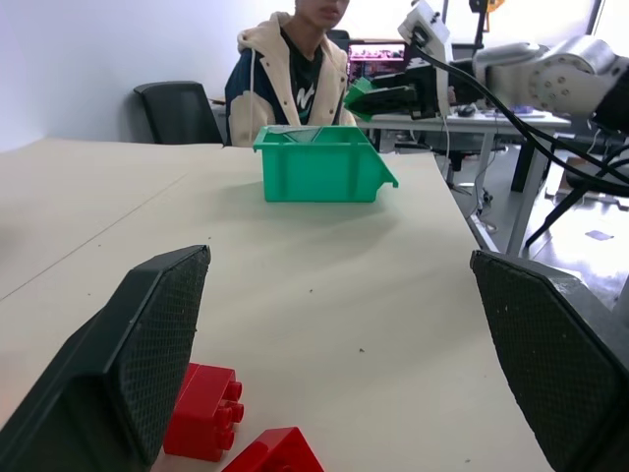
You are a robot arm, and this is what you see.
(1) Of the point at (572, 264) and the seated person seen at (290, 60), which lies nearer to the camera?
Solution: seated person seen at (290, 60)
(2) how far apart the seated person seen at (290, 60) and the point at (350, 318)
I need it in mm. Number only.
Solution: 853
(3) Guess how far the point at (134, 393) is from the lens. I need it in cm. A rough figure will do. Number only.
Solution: 6
